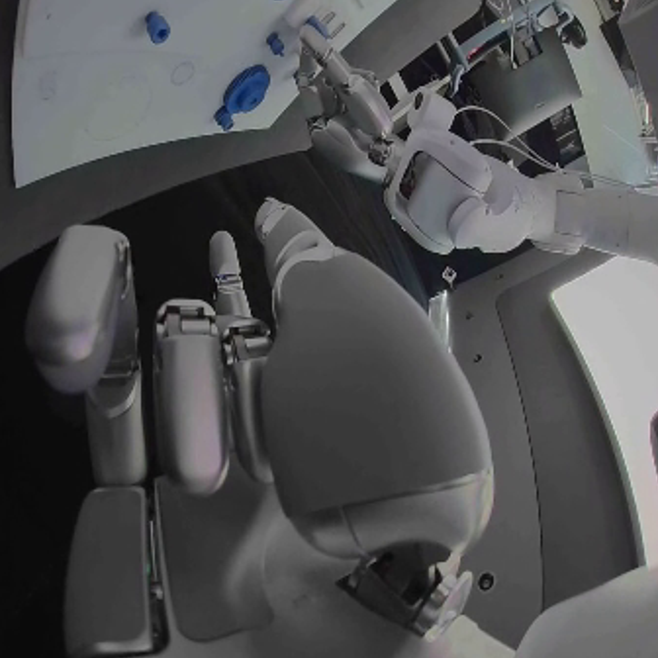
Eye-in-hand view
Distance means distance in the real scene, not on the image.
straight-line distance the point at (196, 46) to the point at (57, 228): 23.2 cm.
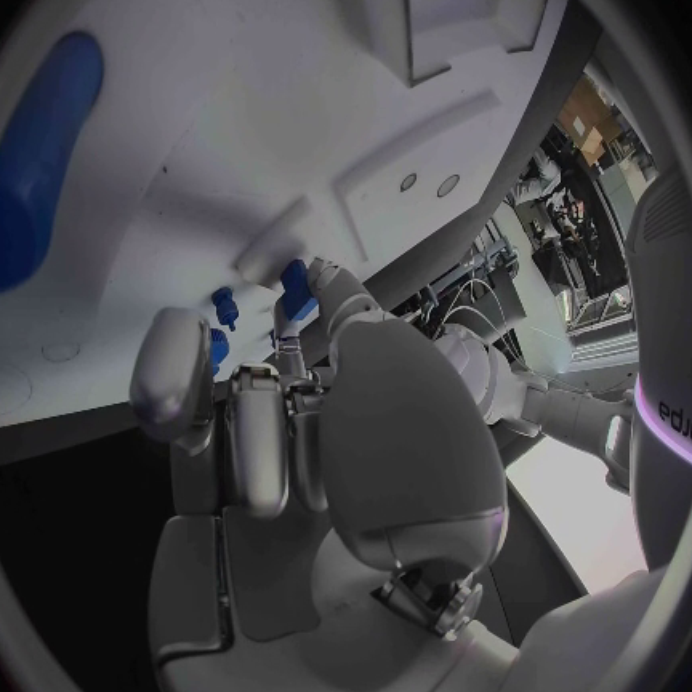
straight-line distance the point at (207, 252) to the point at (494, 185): 31.6 cm.
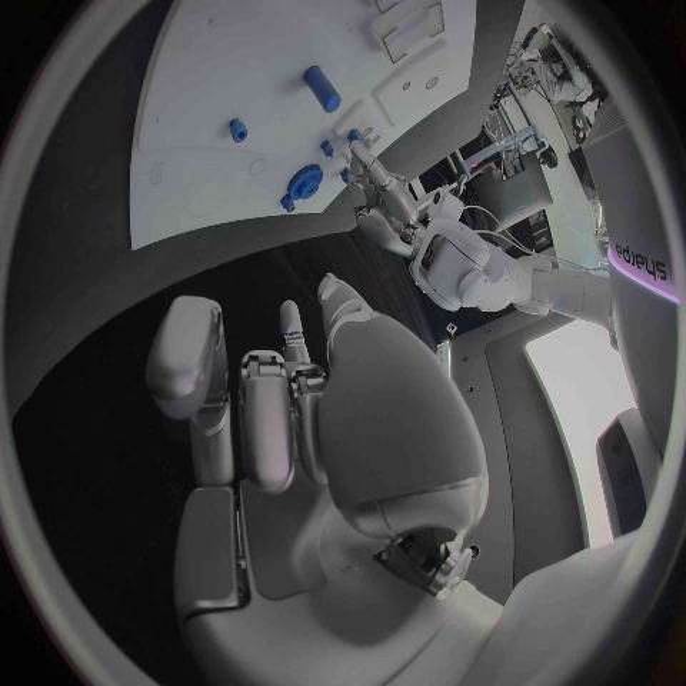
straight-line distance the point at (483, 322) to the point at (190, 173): 332.8 cm.
